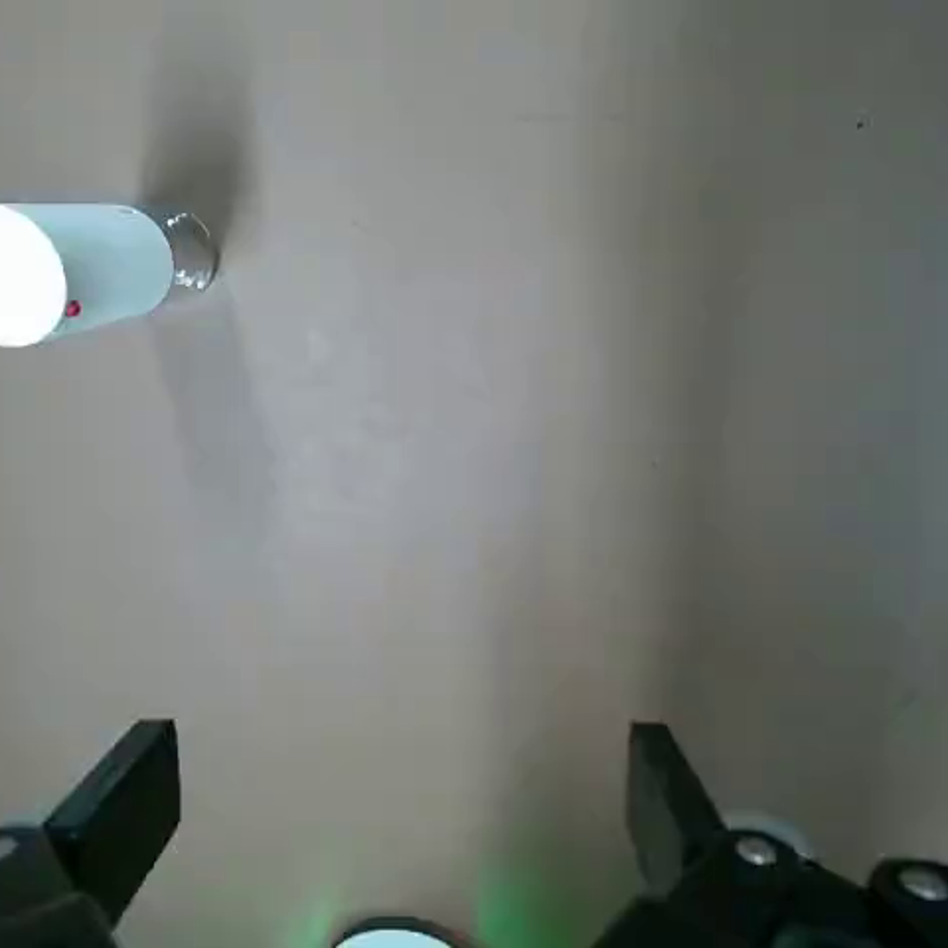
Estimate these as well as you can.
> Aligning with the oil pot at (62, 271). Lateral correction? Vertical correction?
The in-plane displacement between the gripper axis and the oil pot at (62, 271) amounts to 16.0 cm left and 11.9 cm up.
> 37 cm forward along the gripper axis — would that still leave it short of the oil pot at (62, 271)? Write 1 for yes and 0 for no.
0
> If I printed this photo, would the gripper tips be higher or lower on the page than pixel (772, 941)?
In the photo, the gripper tips appear higher than pixel (772, 941).
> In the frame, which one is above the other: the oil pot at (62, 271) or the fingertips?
In the frame, the oil pot at (62, 271) is above the fingertips.
